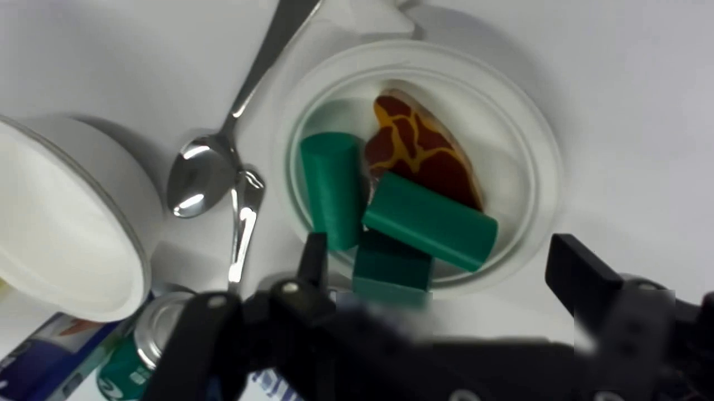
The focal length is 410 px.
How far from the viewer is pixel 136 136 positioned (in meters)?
0.26

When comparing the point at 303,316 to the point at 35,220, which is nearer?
the point at 303,316

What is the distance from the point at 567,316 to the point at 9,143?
0.38 m

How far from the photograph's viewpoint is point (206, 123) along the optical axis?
0.24 meters

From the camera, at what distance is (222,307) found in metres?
0.10

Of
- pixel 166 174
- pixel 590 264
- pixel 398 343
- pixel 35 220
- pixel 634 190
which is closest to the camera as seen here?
pixel 398 343

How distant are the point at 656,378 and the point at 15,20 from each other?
33.5cm

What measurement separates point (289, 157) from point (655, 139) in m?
0.18

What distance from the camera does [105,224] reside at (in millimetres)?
311

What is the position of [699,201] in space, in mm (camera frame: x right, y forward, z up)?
(158, 191, 0)

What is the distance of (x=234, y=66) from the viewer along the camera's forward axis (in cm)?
21.8

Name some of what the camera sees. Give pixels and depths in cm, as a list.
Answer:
- green cylinder (334, 189): 21.3 cm
- darker green block (392, 261): 22.3 cm
- cream bowl (125, 167): 26.0 cm
- round white plate (546, 167): 20.1 cm
- spoon (203, 172): 25.0 cm

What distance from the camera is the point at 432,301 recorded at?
0.27 m

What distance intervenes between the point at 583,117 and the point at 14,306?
0.55 meters

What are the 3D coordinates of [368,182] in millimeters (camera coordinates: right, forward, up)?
(5, 228, 11)

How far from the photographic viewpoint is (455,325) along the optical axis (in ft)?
0.91

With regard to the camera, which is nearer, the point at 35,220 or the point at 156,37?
the point at 156,37

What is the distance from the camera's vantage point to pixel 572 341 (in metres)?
0.26
